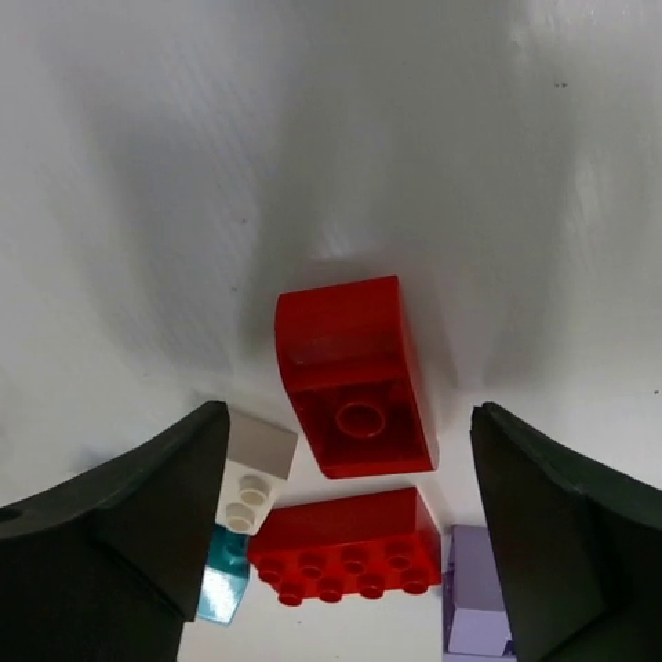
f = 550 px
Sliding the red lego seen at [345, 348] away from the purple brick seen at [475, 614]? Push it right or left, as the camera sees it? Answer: Left
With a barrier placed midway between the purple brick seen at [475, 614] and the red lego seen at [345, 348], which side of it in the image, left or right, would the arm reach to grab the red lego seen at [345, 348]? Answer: Left
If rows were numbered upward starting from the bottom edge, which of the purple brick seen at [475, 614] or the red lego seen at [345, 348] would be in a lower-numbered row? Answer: The purple brick
